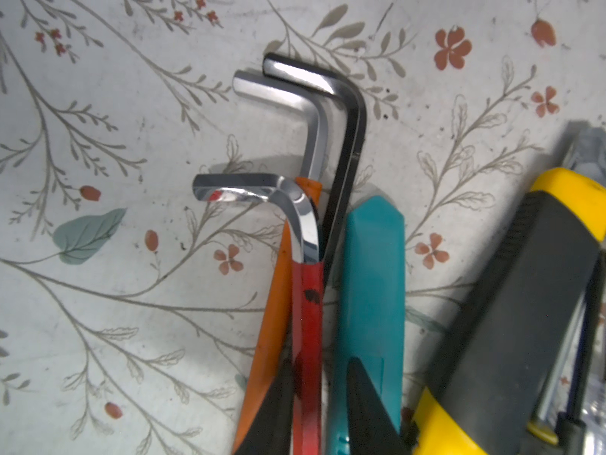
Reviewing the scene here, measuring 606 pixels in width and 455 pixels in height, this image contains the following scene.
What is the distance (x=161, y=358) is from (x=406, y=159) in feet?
0.434

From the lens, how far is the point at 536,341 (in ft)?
0.302

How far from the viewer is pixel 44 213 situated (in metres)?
0.114

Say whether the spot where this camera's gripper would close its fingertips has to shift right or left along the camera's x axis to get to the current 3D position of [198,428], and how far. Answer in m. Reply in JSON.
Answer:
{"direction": "left", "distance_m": 0.051}

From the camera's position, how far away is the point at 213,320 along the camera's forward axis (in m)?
0.113

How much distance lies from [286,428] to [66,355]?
4.22 inches

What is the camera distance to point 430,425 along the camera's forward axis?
9.6 centimetres

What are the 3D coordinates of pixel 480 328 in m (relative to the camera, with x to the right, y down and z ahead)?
(0.069, 0.036, 0.094)

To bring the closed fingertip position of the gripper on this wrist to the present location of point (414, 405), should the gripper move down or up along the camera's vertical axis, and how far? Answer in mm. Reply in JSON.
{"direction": "down", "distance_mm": 24}

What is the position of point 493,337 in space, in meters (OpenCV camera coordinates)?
(0.073, 0.039, 0.093)

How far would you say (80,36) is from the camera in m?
0.110

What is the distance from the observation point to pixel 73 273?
11.5cm

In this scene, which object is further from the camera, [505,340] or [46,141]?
[46,141]

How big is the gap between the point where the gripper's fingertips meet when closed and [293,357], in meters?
0.011

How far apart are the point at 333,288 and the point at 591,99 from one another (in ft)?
0.438

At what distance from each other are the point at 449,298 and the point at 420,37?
10.4 centimetres

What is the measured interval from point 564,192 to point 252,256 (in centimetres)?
12.6

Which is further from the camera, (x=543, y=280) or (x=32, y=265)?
(x=32, y=265)

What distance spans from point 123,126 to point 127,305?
0.070 m

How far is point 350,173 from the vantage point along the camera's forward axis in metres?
0.103

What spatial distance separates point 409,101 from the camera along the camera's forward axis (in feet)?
0.343

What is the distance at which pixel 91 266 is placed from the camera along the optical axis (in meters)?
0.115

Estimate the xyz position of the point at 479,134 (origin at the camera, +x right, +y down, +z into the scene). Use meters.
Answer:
(0.076, -0.037, 0.103)

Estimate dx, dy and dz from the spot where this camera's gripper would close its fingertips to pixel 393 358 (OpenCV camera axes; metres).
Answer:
(0.030, -0.003, 0.004)
